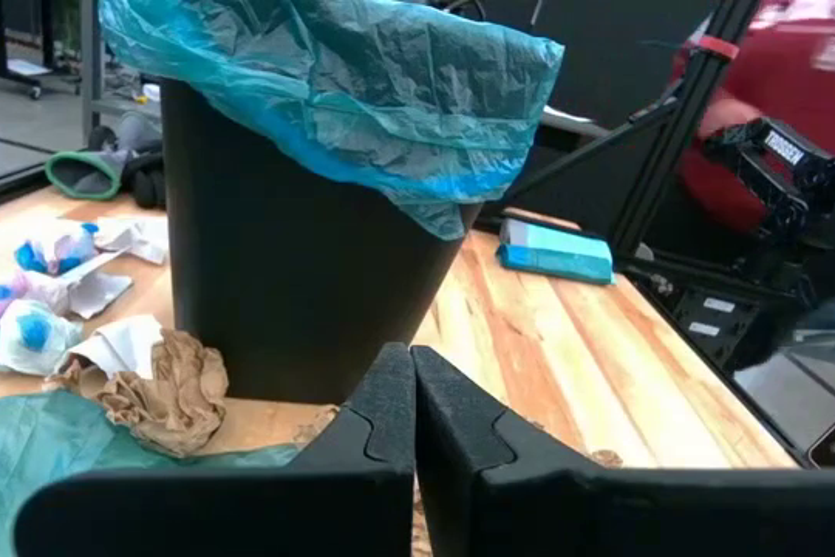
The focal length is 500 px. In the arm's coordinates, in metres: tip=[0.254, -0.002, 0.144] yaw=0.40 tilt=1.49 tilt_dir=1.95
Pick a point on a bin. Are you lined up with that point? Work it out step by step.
Bin: at (303, 263)
Going straight down, the gripper lands: below the image
Error right in the image: about -0.032 m
Error up in the image: about 0.112 m
Image right, in the arm's axes = (cos(yaw), sin(yaw)) = (cos(0.40), sin(0.40)) = (0.921, 0.389)
Image up, in the arm's axes = (-sin(yaw), cos(yaw)) = (-0.389, 0.921)
Move = error right * image right + error up * image up = -0.032 * (0.921, 0.389) + 0.112 * (-0.389, 0.921) = (-0.073, 0.091) m
Goal = tip + move = (0.254, -0.002) + (-0.073, 0.091) = (0.181, 0.089) m
Distance to move = sqrt((-0.073)^2 + 0.091^2) = 0.117 m
Lined up (within 0.02 m)? 0.117 >= 0.02, so no
